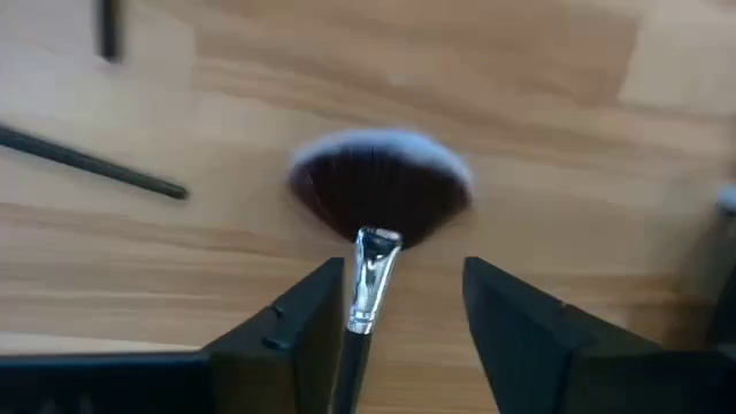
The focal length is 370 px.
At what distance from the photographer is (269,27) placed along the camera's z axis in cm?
13.3

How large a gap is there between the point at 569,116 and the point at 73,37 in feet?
0.612

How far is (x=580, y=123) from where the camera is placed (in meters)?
0.156

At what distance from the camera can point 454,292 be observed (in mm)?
168

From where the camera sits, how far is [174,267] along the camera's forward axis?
149 mm

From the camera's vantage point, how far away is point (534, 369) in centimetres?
7.0

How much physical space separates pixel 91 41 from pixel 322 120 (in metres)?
0.082

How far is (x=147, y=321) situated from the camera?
15.3 cm

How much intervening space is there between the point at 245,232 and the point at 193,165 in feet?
0.106

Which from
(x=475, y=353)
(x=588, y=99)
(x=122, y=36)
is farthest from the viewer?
(x=475, y=353)

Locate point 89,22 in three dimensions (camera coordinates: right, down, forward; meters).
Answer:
(-0.097, -0.063, 0.125)

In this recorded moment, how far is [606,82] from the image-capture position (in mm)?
153

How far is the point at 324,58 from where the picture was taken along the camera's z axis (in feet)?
0.451

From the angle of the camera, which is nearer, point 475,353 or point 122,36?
point 122,36

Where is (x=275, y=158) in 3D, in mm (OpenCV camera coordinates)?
(-39, -19, 144)

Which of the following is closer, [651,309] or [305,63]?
[305,63]

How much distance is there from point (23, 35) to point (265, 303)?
125mm

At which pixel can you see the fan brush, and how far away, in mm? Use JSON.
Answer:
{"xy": [377, 201], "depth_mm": 141}
